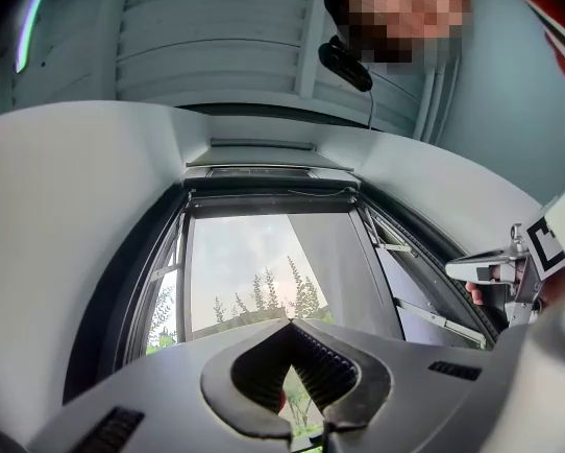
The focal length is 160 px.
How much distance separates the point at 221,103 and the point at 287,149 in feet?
1.956

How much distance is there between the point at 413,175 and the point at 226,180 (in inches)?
25.21

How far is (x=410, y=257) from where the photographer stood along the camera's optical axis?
0.408 metres

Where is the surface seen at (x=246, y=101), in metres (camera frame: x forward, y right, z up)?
(0.989, -0.269, 0.899)

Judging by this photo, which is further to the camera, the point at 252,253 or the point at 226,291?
the point at 252,253

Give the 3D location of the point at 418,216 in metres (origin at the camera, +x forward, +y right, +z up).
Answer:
(0.406, 0.433, 0.041)

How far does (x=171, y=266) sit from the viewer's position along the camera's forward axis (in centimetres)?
37.2

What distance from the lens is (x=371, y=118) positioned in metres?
1.201

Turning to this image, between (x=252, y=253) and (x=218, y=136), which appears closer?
(x=252, y=253)

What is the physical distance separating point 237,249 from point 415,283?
598mm

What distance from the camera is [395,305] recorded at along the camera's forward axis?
0.428 m

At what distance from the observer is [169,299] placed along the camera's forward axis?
13.50 inches

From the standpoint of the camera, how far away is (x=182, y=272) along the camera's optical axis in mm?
406

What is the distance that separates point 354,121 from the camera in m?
1.200

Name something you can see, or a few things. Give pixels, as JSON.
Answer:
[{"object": "insect screen", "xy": [343, 261]}]

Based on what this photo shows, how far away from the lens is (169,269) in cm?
35.8

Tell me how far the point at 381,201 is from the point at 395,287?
0.327 metres

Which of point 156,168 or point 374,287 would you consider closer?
point 156,168
